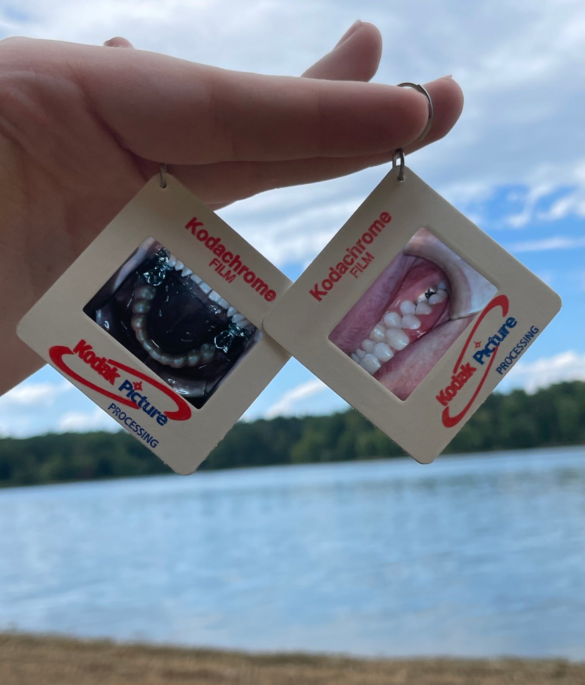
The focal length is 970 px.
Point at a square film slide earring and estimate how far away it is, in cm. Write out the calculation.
Location: (411, 313)
Edges: (406, 86), (431, 461)
Span in pixels = √((431 − 406)² + (461 − 86)²) = 376 px
Real span ≈ 6.4 cm
Distance = focal length × real span / span in pixels = 970 × 6.4 / 376 = 16.5 cm
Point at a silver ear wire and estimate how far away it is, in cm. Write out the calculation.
Location: (426, 130)
Edges: (398, 181), (424, 86)
Span in pixels = √((424 − 398)² + (181 − 86)²) = 98 px
Real span ≈ 1.7 cm
Distance = focal length × real span / span in pixels = 970 × 1.7 / 98 = 16.8 cm
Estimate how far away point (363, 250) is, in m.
0.163
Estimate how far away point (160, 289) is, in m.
0.168
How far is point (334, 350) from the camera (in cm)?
16.3
